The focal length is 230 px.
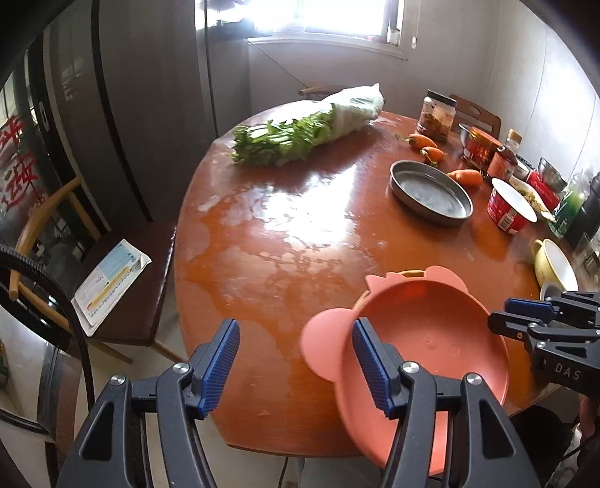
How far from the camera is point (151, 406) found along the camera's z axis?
59mm

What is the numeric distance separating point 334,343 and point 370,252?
12.8 cm

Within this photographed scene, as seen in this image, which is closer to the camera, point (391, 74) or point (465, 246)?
point (465, 246)

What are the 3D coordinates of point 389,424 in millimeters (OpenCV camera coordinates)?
(56, 98, 106)

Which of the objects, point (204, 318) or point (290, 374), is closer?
point (290, 374)

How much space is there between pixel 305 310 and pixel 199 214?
16.7 centimetres

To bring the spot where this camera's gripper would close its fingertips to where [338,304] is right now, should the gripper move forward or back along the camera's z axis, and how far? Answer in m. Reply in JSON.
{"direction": "forward", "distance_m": 0.057}

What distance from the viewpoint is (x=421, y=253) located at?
0.744ft

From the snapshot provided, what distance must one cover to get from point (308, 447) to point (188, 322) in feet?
0.437

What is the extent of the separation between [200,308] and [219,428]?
0.099m

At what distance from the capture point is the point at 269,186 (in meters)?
0.285

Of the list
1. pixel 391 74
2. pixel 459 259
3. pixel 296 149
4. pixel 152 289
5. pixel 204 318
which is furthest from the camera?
pixel 391 74

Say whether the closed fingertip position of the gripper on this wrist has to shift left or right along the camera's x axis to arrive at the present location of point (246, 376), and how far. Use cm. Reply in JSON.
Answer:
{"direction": "left", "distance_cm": 3.7}

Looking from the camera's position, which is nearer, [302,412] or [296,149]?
[302,412]

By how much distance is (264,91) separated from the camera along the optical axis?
1.065 meters

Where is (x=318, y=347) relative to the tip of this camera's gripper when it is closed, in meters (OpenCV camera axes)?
(0.012, 0.011, -0.013)

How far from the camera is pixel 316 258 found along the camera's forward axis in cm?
21.5

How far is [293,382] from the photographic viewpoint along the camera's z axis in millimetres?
147

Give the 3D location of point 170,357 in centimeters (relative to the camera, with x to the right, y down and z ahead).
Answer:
(-39.1, 29.3, 58.8)

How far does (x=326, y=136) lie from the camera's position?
0.331m

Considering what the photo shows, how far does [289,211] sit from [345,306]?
0.125 m

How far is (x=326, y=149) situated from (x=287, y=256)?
24.7 cm

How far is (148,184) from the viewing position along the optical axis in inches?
35.36

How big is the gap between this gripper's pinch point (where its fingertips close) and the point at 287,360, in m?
0.046

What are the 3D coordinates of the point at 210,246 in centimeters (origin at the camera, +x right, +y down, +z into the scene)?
(-8.8, -1.6, 22.0)

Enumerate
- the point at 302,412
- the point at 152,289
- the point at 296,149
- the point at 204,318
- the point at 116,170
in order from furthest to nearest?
1. the point at 116,170
2. the point at 152,289
3. the point at 296,149
4. the point at 204,318
5. the point at 302,412

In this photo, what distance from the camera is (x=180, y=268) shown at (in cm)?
20.2
